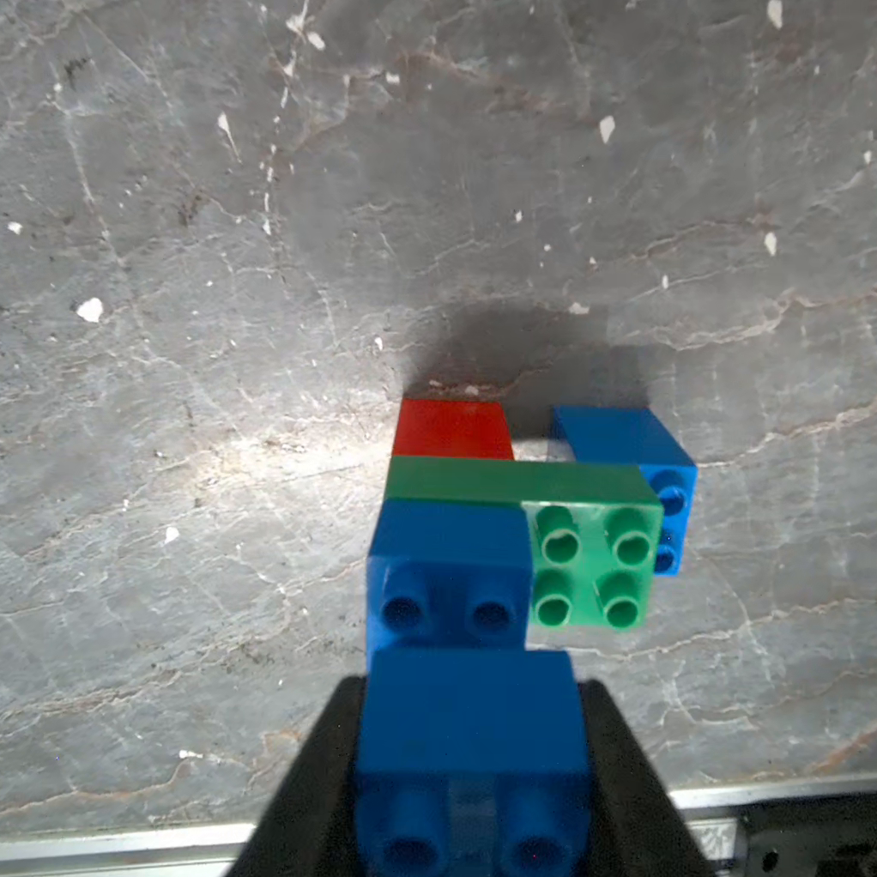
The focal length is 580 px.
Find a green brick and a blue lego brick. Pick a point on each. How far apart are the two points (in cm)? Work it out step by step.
Green brick: at (589, 506), depth ~ 12.8 cm
Blue lego brick: at (469, 771), depth ~ 7.1 cm
Difference in the image plane ~ 3.2 cm
Depth difference = 12.8 - 7.1 = 5.7 cm
Distance = sqrt(difference in the image plane**2 + depth difference**2) = sqrt(3.2**2 + 5.7**2) = 6.5 cm
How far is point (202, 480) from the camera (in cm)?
18.7
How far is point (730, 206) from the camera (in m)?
0.168
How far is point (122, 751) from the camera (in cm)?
22.0
